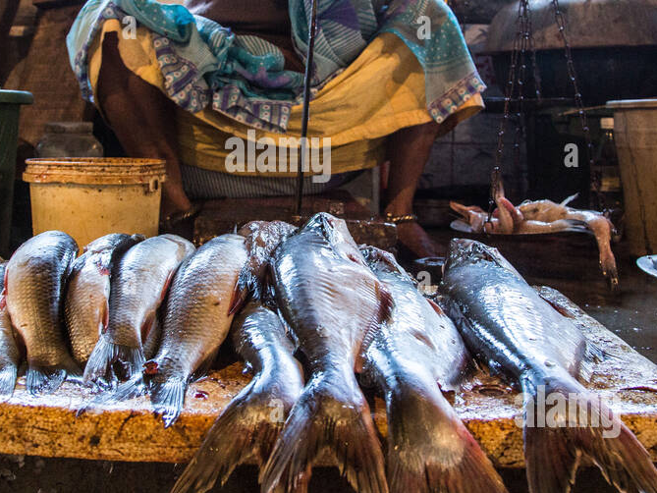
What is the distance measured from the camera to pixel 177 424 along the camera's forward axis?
156 cm

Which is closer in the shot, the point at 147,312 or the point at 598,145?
the point at 147,312

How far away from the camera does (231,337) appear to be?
2.03m

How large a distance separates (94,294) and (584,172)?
4.28 m

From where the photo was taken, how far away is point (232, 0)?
149 inches

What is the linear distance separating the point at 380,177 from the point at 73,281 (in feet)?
9.73

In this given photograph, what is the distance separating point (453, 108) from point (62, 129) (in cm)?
232

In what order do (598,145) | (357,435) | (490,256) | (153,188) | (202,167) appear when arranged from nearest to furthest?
1. (357,435)
2. (490,256)
3. (153,188)
4. (202,167)
5. (598,145)

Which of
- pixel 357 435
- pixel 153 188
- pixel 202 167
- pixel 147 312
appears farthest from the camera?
pixel 202 167

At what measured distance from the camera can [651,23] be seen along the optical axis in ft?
18.2

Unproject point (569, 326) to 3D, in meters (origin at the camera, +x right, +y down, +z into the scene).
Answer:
(0.66, 0.22, 2.06)

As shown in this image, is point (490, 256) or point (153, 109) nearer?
point (490, 256)

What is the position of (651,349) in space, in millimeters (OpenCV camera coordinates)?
(998, 314, 2357)

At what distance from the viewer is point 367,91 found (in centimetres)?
372

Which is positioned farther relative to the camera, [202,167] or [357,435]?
[202,167]

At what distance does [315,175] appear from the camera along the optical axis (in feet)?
12.8

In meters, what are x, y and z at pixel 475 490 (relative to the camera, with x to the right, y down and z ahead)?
(0.26, 0.44, 1.37)

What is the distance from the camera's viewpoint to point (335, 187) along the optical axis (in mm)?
4296

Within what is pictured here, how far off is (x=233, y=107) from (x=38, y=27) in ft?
9.84

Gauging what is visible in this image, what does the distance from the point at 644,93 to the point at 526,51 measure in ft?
3.10

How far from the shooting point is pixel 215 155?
381 centimetres

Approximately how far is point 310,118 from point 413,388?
2395 mm

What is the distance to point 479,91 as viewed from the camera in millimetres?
3800
